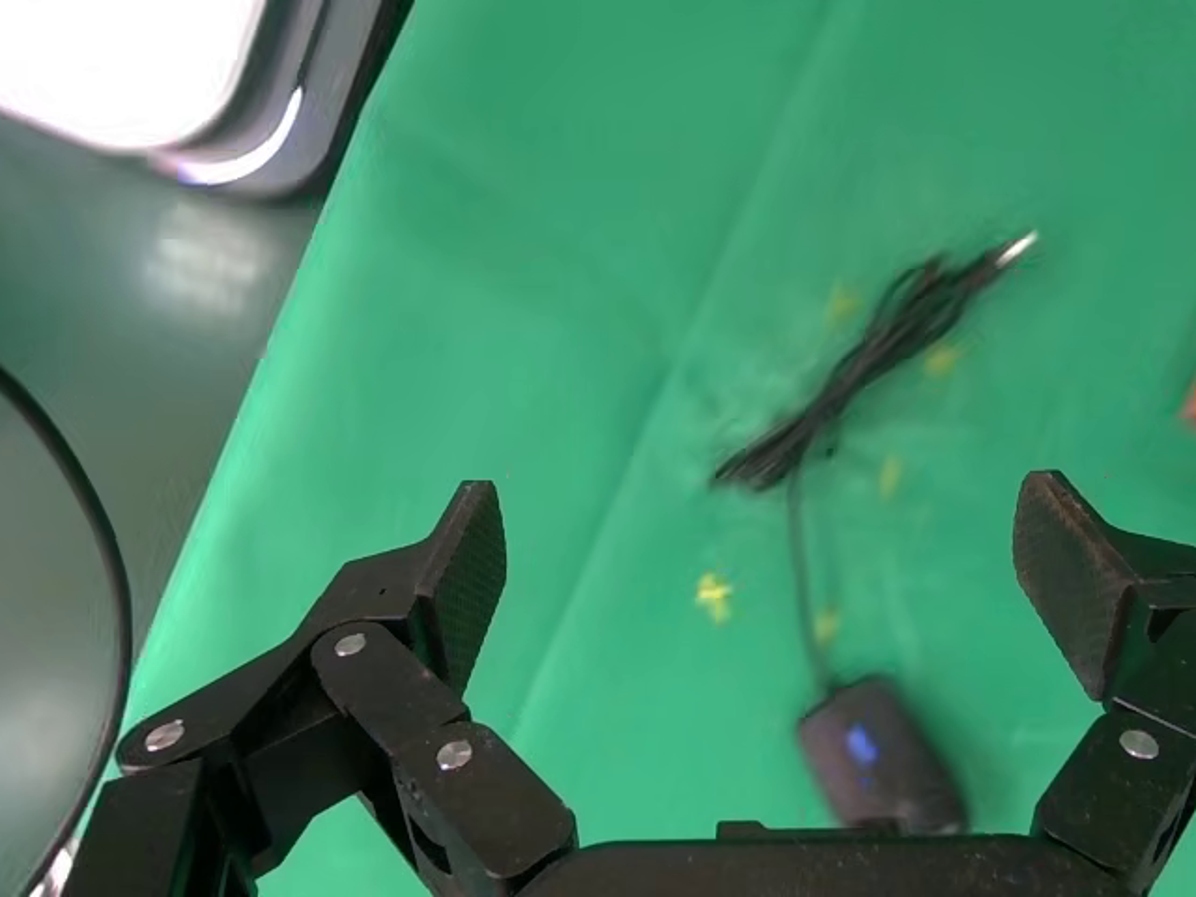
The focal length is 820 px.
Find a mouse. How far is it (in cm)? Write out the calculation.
Position in the image: (879, 770)
Opposite edges: (826, 799), (929, 744)
Size in pixels = √((929 − 826)² + (799 − 744)²) = 117 px
Real size ≈ 5.4 cm
Depth = focal length × real size / size in pixels = 820 × 5.4 / 117 = 37.8 cm
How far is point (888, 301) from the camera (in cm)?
35.9
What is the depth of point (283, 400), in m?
0.342
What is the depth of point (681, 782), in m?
0.377
